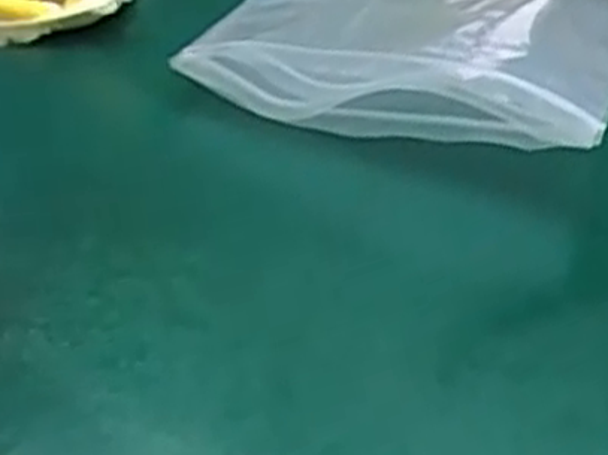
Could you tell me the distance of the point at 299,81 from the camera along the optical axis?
40.2 centimetres

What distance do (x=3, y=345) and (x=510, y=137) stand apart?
7.00 inches

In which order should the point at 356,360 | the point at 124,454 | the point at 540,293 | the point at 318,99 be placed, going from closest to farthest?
the point at 124,454 < the point at 356,360 < the point at 540,293 < the point at 318,99

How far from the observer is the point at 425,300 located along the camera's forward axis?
0.35 m

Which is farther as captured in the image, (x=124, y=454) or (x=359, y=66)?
(x=359, y=66)

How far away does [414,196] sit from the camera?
1.269 feet

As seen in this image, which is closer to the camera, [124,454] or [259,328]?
[124,454]

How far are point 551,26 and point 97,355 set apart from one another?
0.711 ft

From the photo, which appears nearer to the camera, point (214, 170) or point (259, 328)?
point (259, 328)

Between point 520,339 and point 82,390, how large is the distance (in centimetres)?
12.9

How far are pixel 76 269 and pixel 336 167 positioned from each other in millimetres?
99

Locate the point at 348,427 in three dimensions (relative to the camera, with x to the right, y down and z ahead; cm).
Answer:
(1.2, 5.3, 29.9)

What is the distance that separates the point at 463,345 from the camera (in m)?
0.33

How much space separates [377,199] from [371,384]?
3.47 inches

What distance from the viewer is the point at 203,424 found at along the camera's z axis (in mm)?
297

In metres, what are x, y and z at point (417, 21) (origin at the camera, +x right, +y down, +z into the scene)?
(0.046, -0.084, 0.455)

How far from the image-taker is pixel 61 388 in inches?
12.07

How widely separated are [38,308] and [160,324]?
1.43 inches

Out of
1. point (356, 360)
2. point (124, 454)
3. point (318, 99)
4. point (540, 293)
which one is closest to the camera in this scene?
point (124, 454)

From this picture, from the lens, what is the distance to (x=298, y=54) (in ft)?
1.32

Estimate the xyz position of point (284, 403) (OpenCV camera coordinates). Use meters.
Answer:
(-0.005, 0.047, 0.303)

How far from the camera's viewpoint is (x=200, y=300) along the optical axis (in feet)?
1.09

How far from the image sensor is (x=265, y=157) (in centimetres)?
40.2
